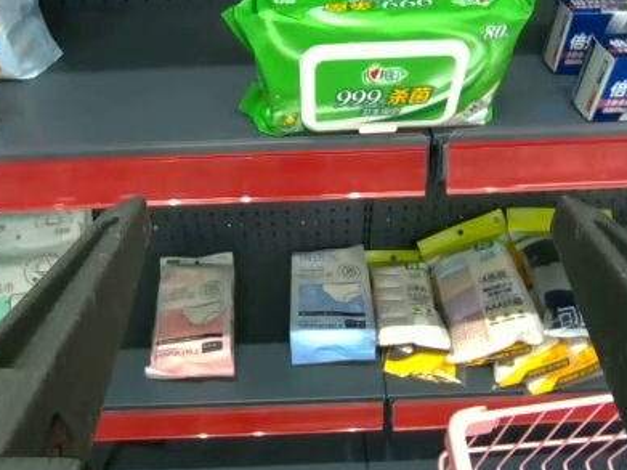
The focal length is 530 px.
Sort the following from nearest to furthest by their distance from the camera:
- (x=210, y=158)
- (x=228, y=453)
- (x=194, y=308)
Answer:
(x=210, y=158), (x=194, y=308), (x=228, y=453)

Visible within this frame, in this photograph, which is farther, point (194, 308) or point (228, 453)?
point (228, 453)

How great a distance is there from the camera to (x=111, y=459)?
101.0 centimetres

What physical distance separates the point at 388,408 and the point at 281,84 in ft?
1.552

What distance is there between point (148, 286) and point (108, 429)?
216mm

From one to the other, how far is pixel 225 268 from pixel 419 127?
485 millimetres

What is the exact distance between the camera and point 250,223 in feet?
2.702

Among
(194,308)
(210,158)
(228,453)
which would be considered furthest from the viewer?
(228,453)

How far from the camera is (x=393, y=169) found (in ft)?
1.293

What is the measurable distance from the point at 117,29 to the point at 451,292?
1.755 feet

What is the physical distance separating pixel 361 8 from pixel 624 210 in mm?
682

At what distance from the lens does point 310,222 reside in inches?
32.24

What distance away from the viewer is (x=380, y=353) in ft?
2.367

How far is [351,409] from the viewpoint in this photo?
2.245 ft

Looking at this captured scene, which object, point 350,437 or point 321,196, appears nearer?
point 321,196

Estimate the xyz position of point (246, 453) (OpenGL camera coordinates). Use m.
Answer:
(-0.130, -0.417, -1.010)

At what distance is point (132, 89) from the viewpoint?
0.463m

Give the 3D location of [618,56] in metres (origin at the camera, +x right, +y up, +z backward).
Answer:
(0.212, 0.125, -0.372)

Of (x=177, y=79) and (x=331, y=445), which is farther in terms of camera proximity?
(x=331, y=445)

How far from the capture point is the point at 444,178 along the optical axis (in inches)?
15.63

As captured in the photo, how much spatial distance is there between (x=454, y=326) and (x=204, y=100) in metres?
0.448

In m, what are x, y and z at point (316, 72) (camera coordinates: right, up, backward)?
(0.001, 0.105, -0.345)

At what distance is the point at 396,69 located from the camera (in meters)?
0.345
